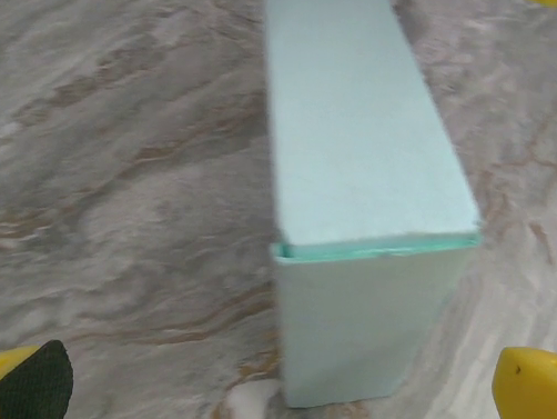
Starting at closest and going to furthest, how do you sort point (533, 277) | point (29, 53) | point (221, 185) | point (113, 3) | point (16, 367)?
point (16, 367) → point (533, 277) → point (221, 185) → point (29, 53) → point (113, 3)

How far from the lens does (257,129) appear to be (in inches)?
10.30

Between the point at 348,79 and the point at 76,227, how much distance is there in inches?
6.56

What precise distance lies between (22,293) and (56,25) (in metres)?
0.262

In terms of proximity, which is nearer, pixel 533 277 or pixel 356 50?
pixel 356 50

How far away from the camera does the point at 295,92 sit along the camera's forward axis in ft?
0.391

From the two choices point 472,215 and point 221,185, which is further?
point 221,185

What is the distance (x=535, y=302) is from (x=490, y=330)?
0.025 m

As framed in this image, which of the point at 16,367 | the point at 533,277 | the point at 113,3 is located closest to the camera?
the point at 16,367

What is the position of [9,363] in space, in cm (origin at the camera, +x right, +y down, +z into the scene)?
(-5.0, 2.9, 7.9)

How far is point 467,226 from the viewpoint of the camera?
8.9cm

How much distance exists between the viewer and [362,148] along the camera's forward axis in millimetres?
105

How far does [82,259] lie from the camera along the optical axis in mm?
210

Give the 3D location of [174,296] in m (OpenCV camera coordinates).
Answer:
(-0.047, 0.039, 0.195)

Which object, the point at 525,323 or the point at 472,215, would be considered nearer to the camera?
the point at 472,215

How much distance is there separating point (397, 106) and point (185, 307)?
4.99 inches

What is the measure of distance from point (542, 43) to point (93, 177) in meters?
0.307

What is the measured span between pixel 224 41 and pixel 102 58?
0.092 metres

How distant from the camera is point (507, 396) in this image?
0.089 metres

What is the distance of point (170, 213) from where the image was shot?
225mm

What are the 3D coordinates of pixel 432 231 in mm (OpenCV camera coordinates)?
(31, 4, 88)

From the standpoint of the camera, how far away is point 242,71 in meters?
0.301

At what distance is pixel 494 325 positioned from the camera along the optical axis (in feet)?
0.585
